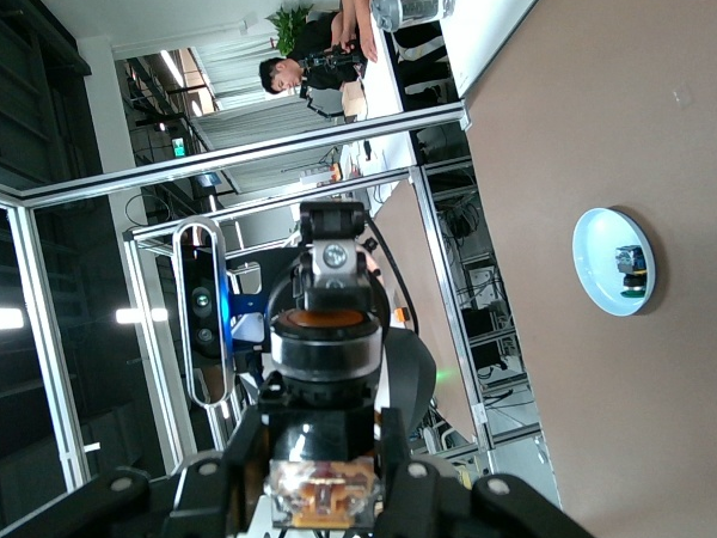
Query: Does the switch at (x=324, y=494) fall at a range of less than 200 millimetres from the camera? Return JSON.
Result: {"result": true}
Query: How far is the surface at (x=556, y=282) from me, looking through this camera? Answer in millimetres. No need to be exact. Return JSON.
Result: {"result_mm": 989}
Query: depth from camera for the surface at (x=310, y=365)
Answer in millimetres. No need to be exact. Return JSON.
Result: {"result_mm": 138}
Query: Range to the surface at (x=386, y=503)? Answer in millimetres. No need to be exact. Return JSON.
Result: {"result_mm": 103}
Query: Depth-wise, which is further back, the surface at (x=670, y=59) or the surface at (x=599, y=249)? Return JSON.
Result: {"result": "surface at (x=599, y=249)"}
